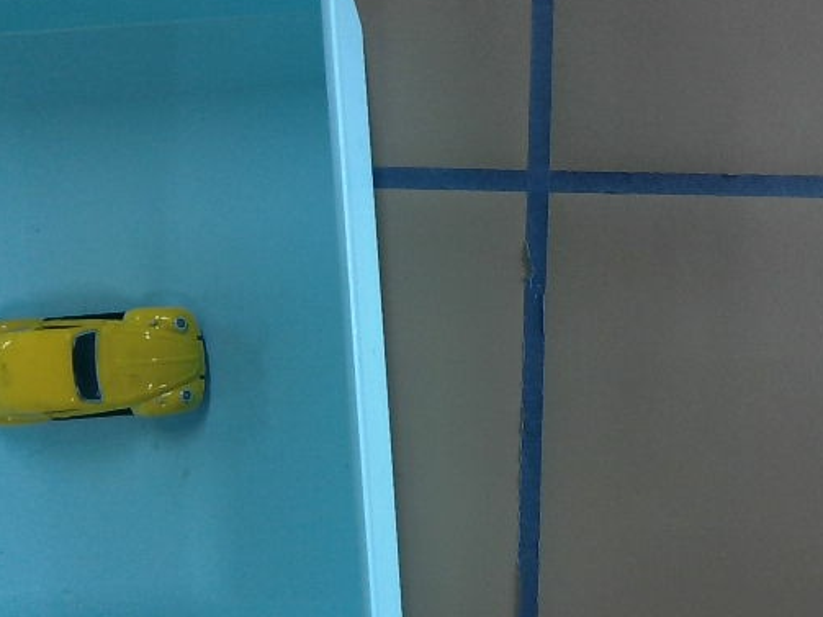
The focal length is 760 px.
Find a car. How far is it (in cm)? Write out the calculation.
Location: (134, 362)
Endpoints: (96, 314), (102, 416)
Span in pixels = sqrt((102 - 96)^2 + (416 - 314)^2) = 102 px
Physical span ≈ 4.4 cm
Distance = focal length * physical span / span in pixels = 760 * 4.4 / 102 = 32.8 cm
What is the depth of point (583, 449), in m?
0.359
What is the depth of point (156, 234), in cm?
35.3
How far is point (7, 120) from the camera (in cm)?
35.1
